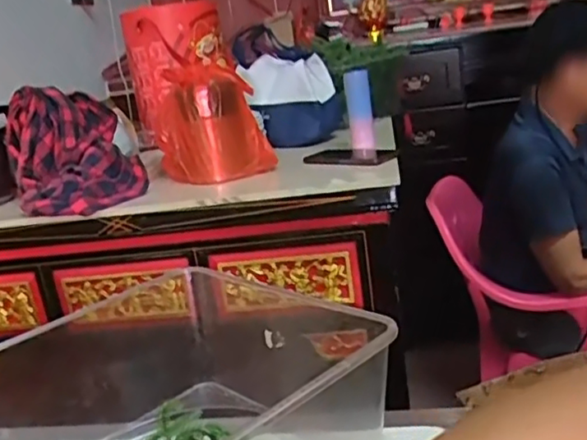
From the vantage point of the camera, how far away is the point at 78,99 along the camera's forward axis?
1.190 meters

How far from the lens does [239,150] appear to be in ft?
3.523

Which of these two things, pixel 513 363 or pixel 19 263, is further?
pixel 513 363

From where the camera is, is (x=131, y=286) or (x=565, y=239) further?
(x=565, y=239)

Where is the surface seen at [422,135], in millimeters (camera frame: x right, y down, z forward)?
(397, -261, 1914)

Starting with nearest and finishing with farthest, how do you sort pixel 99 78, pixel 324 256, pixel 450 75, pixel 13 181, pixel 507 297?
pixel 324 256
pixel 13 181
pixel 507 297
pixel 450 75
pixel 99 78

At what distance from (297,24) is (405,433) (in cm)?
195.0

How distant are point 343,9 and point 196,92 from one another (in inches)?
49.41

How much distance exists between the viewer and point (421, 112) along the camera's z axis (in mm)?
1825

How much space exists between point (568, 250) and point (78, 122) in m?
1.008

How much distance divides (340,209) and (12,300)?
0.623 meters

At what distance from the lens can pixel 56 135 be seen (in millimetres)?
1126

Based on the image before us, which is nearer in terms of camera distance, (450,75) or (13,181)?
(13,181)

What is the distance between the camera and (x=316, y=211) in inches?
39.00

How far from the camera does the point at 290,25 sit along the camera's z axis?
2.358 meters

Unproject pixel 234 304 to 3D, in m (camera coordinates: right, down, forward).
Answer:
(-0.102, 0.148, 1.088)

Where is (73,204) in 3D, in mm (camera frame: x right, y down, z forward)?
(-351, -24, 995)

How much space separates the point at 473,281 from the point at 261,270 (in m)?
0.581

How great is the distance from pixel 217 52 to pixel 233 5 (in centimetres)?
125.5

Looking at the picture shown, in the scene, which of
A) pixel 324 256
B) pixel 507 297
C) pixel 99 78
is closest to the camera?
pixel 324 256

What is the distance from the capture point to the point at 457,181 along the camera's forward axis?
1717mm

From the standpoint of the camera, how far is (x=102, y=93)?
2121mm

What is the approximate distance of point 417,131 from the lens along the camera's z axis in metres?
1.854
